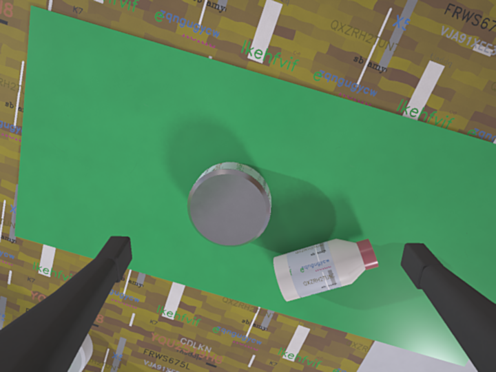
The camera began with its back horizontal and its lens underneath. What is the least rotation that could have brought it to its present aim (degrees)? 19
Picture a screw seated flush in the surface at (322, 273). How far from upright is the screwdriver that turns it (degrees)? 17
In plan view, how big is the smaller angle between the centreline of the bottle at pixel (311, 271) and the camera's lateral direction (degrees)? 21
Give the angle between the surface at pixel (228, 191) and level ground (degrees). 0
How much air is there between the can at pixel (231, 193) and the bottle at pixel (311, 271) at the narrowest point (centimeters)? 3.3
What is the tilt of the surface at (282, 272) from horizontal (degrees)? 46
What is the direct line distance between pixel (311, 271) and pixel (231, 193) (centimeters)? 11.2
